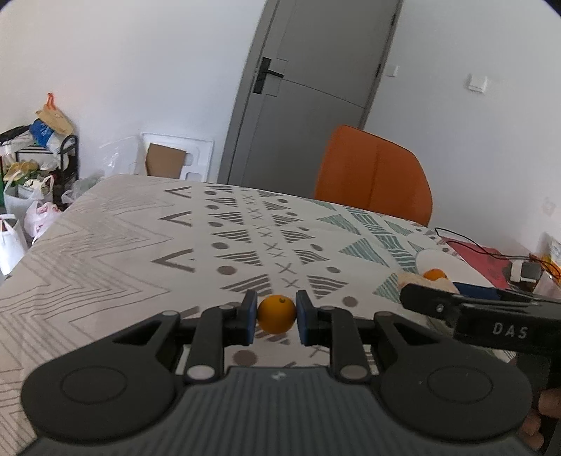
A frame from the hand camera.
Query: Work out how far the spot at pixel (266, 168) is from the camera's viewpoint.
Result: About 65.4 inches.
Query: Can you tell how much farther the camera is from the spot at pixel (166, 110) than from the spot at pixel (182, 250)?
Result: About 42.0 inches.
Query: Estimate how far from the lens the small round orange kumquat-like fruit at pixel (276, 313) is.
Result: About 5.0 inches.
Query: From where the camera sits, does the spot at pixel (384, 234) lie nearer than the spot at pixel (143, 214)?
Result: No.
